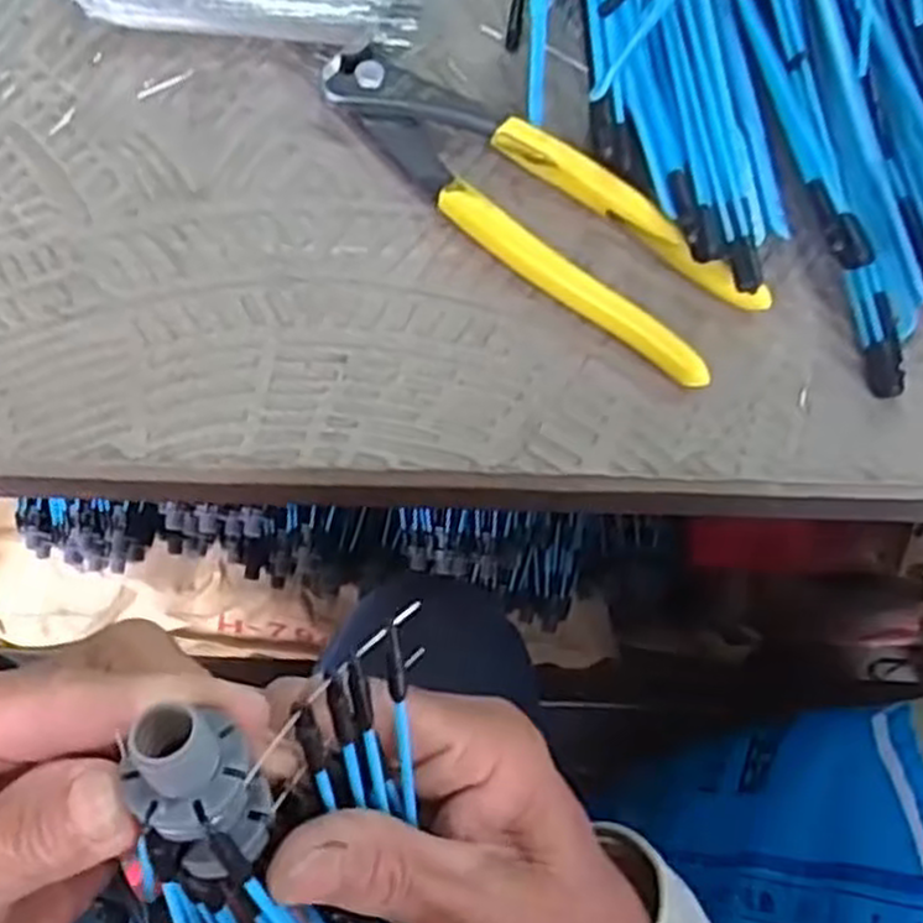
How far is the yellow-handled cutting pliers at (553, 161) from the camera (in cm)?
32.0
